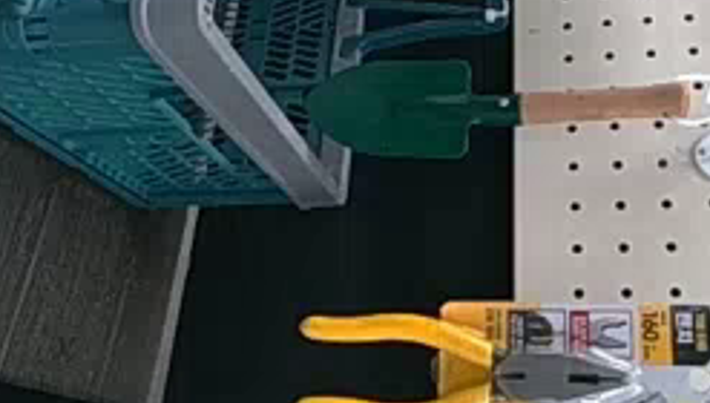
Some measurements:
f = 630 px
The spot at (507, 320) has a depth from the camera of 30.6 cm.
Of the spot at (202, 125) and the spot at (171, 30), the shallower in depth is the spot at (171, 30).
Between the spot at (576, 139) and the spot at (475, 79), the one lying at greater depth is the spot at (475, 79).
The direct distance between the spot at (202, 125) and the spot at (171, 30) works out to 11.6 cm.
